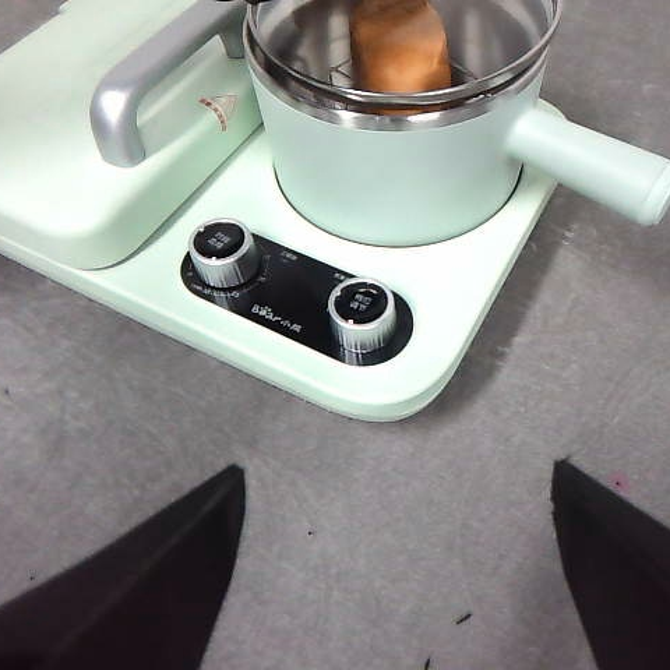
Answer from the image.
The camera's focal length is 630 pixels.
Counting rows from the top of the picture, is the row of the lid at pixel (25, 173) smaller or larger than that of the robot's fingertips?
smaller
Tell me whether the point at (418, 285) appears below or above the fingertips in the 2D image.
above
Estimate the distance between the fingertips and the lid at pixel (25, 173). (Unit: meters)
0.318 m
